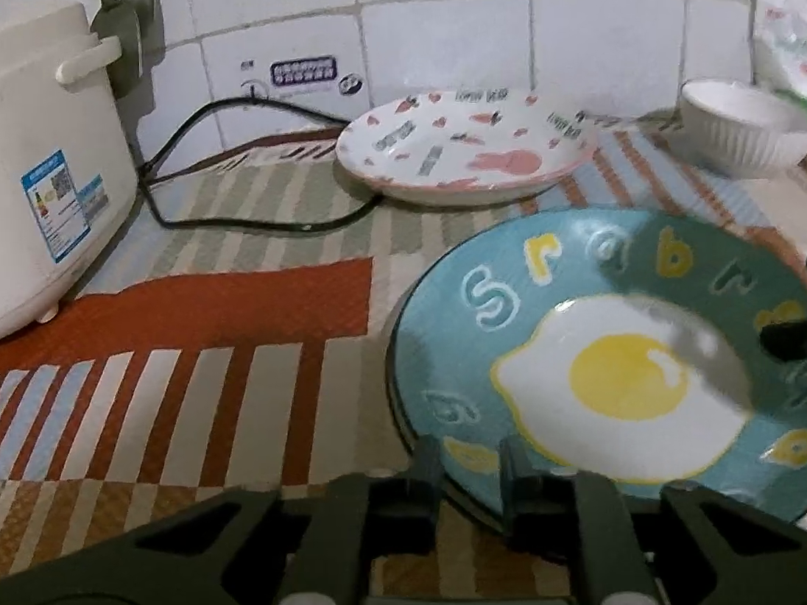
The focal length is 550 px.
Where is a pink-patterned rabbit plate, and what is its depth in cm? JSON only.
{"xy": [459, 152], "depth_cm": 43.3}
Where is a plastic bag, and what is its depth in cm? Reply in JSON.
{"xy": [799, 56], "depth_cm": 43.0}
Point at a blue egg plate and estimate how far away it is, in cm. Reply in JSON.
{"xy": [615, 364], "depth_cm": 23.8}
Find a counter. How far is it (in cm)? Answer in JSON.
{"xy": [180, 343], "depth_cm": 29.0}
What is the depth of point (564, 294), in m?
0.268
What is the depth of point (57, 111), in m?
0.282
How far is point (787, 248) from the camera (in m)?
0.321
